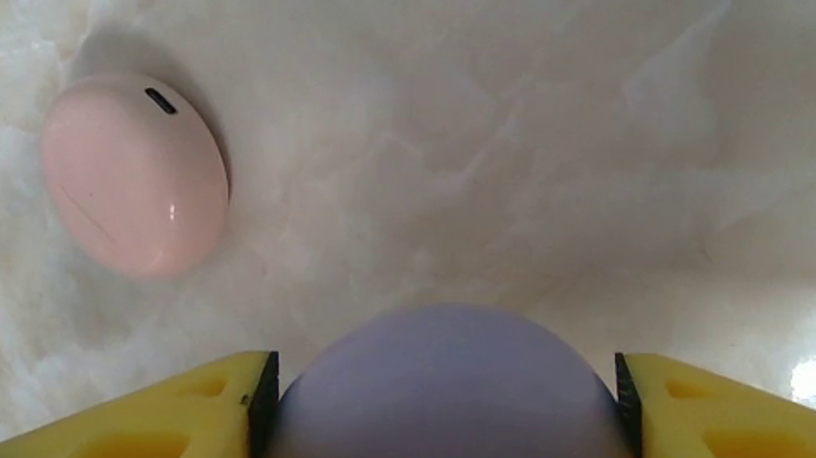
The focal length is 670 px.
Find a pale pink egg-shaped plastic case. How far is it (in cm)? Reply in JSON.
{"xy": [136, 174], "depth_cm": 14.0}
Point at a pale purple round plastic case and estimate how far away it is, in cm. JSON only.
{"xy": [448, 419], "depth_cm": 7.7}
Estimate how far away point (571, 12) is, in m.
0.105
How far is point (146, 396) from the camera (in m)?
0.077
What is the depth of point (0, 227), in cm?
21.7
